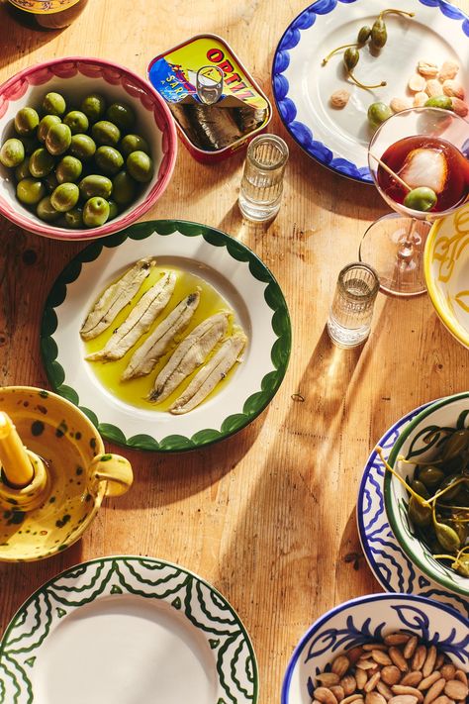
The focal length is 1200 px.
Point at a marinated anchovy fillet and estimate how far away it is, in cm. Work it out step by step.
Position in the image: (138, 320)
Edge pixels: (96, 360), (175, 276)
Apparent size = sqrt((175 - 96)**2 + (360 - 276)**2) = 115 px
True size ~ 10.5 cm
Distance = focal length * true size / apparent size = 1200 * 10.5 / 115 = 109.6 cm
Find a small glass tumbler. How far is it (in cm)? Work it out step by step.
Position in the image: (263, 177)
Edge pixels: (255, 221), (270, 135)
Apparent size = sqrt((270 - 255)**2 + (221 - 135)**2) = 87 px
True size ~ 8.2 cm
Distance = focal length * true size / apparent size = 1200 * 8.2 / 87 = 113.1 cm
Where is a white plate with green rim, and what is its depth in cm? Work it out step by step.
Position in the image: (189, 259)
Edge pixels: (41, 337), (290, 331)
Apparent size = sqrt((290 - 41)**2 + (337 - 331)**2) = 249 px
True size ~ 22.6 cm
Distance = focal length * true size / apparent size = 1200 * 22.6 / 249 = 108.9 cm
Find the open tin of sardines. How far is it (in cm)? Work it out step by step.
Position in the image: (215, 117)
Edge pixels: (175, 47), (242, 146)
Apparent size = sqrt((242 - 175)**2 + (146 - 47)**2) = 120 px
True size ~ 11.4 cm
Distance = focal length * true size / apparent size = 1200 * 11.4 / 120 = 114.0 cm
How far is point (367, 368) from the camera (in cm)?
110.4
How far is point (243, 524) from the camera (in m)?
1.054
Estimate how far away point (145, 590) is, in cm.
101.8
